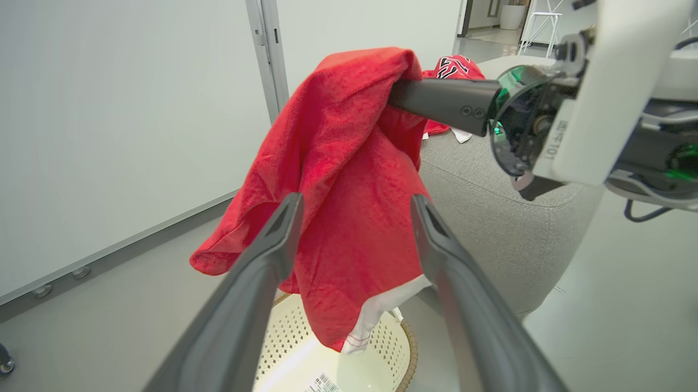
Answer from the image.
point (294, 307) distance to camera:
48.1 cm
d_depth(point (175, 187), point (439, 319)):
12.8 cm
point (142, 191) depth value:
64.7 cm
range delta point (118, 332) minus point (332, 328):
30.9 cm
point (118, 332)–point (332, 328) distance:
60.7 cm
